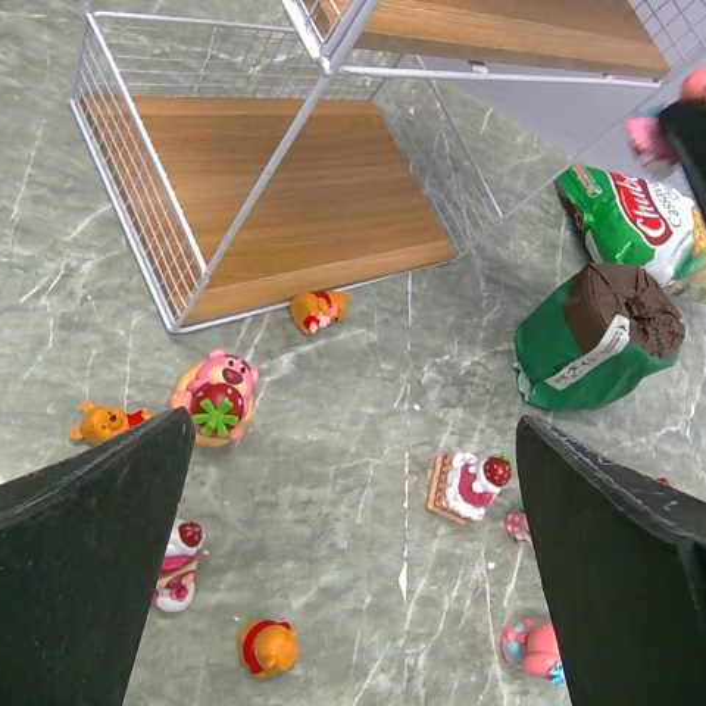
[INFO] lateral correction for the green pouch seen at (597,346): right 7.6 inches
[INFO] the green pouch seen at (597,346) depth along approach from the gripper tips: 9.5 inches
